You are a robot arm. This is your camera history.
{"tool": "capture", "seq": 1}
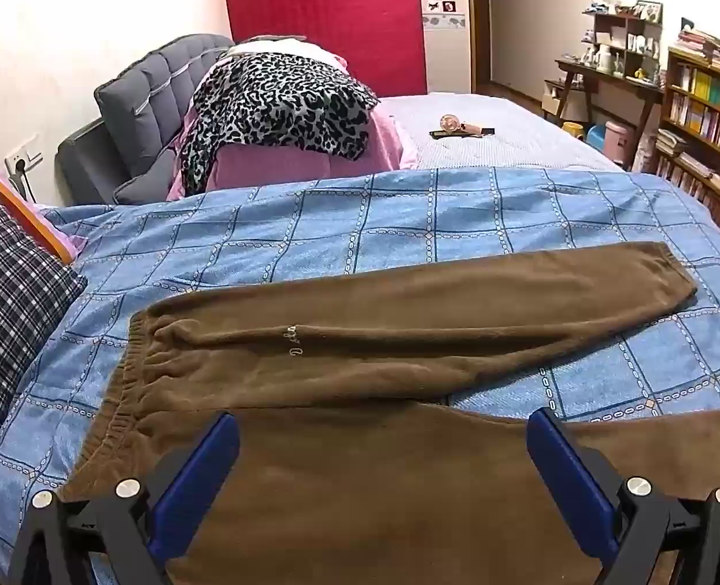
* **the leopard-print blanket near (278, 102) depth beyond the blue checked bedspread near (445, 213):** 36 centimeters
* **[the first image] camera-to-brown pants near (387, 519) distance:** 26 centimeters
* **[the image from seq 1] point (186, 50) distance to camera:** 140 centimeters
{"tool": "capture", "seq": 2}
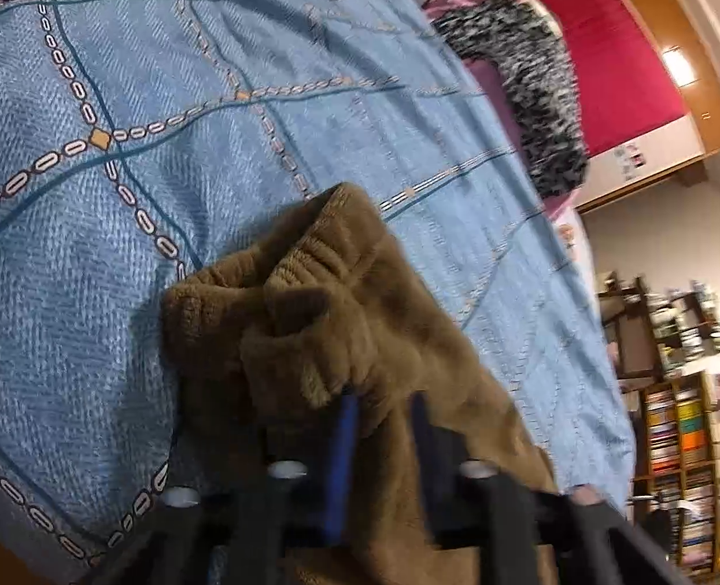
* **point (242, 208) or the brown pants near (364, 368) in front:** the brown pants near (364, 368)
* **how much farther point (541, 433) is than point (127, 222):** 29 centimeters
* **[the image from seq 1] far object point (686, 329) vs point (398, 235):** point (398, 235)
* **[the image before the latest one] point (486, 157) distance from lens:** 132 centimeters
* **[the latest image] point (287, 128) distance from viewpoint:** 24 centimeters
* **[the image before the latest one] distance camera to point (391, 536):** 25 centimeters
